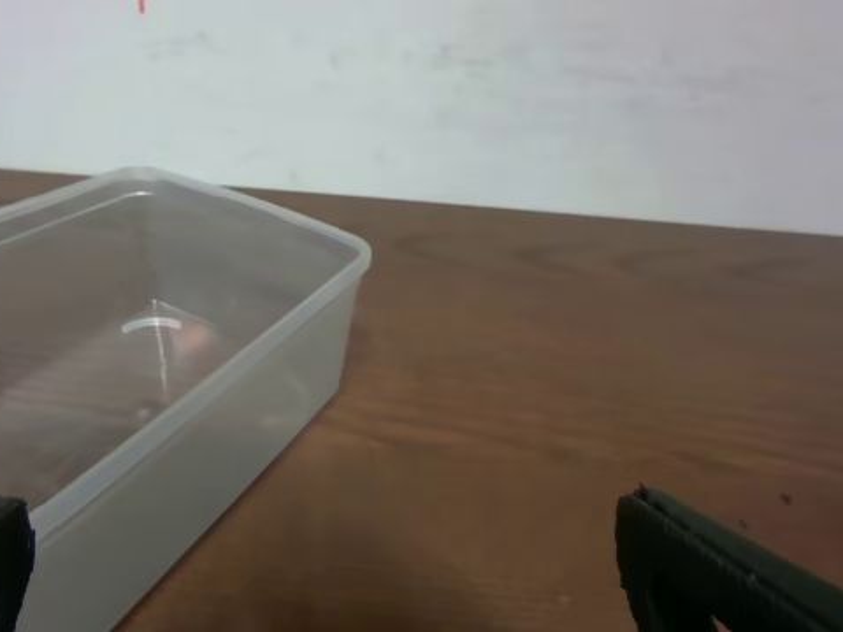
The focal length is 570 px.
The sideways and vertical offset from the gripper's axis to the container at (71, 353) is 0.17 metres to the left and 0.11 metres down.
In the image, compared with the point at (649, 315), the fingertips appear lower.
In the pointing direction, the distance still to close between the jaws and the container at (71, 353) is 0.24 metres.
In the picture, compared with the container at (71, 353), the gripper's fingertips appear lower.
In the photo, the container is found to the left of the gripper.
